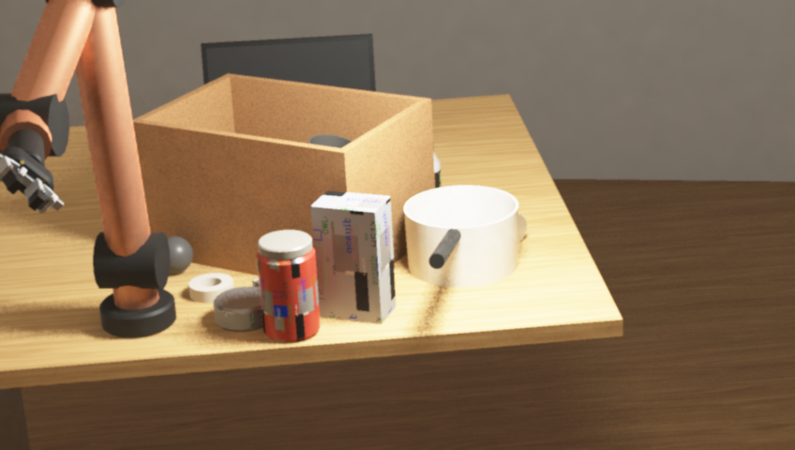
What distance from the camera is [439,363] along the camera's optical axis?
3.827 metres

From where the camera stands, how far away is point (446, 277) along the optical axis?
7.861 feet

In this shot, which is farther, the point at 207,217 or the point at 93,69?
the point at 207,217

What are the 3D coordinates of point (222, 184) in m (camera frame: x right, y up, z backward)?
(-0.261, 0.061, -2.443)

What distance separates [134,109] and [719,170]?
1780 millimetres

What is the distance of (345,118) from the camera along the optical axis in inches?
102.19

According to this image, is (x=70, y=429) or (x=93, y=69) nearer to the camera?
(x=93, y=69)

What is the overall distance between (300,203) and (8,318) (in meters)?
0.454

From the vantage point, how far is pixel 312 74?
2.968 meters

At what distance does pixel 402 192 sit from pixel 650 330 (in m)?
1.597

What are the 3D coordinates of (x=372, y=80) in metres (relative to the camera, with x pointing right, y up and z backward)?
(-0.045, 0.263, -2.973)

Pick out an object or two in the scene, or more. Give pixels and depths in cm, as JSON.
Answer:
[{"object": "pot", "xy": [468, 246], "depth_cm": 237.2}, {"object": "jar", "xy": [288, 286], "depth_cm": 221.9}]

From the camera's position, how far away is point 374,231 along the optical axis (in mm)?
2242

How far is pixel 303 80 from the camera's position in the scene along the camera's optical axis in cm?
297.0

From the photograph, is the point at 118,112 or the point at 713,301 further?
the point at 713,301

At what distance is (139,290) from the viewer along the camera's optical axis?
7.506 feet

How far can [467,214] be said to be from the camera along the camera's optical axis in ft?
8.297

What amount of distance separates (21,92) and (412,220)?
24.52 inches
